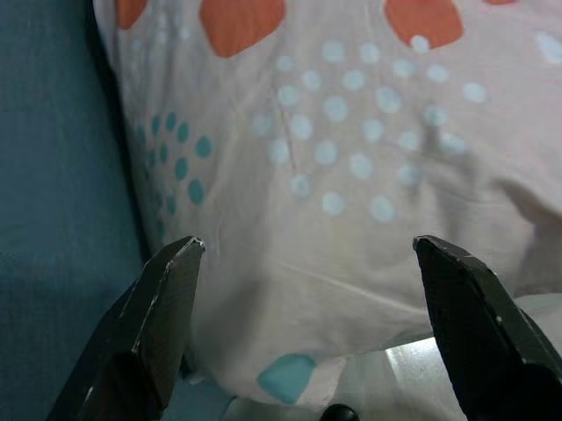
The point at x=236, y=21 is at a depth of 210 mm.
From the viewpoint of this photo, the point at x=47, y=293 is 170 mm away.
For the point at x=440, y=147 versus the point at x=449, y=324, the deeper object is the point at x=440, y=147.
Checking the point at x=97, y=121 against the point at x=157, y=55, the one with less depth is the point at x=157, y=55.
